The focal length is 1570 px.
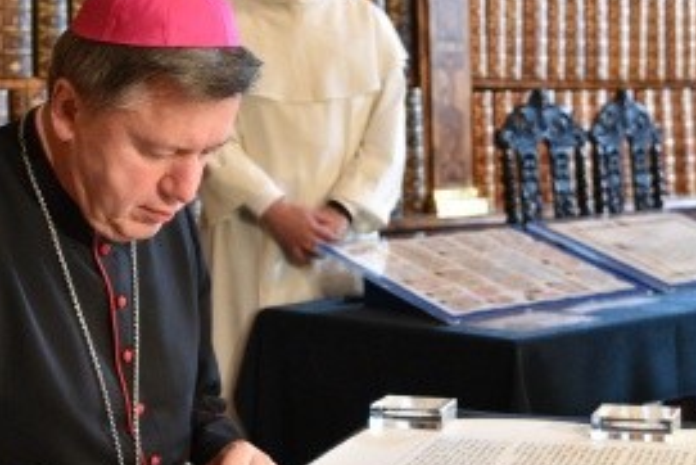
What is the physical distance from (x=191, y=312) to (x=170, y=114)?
49cm

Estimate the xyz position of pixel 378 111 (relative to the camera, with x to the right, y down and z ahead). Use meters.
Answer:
(0.09, -0.37, 4.83)

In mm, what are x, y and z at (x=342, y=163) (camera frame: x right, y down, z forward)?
(-17, -211, 4782)

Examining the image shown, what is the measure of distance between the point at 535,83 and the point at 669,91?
0.90m

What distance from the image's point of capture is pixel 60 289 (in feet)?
6.19

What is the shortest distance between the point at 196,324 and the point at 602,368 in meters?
1.62

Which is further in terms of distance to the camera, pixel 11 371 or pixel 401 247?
pixel 401 247

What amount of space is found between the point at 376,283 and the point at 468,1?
3219 mm

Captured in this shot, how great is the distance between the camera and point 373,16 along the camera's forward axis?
4908 millimetres

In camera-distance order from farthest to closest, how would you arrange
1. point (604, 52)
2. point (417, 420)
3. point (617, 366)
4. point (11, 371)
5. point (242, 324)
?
point (604, 52) > point (242, 324) > point (617, 366) > point (417, 420) > point (11, 371)

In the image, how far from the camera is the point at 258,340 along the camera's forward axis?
4017 mm

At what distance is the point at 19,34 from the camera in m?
5.43

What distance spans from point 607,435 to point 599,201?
142 inches

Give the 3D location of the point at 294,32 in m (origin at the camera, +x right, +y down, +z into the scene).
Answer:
(-0.16, -0.61, 4.73)

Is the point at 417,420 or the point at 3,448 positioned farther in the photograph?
the point at 417,420

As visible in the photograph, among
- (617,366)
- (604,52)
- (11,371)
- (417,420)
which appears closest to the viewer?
(11,371)

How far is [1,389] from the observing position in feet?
5.88

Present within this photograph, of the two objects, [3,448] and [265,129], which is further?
[265,129]

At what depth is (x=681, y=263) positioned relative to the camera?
4436 mm

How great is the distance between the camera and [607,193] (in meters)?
5.64

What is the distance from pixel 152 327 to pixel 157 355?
0.04m

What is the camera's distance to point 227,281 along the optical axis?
4.50 metres

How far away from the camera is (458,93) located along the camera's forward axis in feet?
22.1
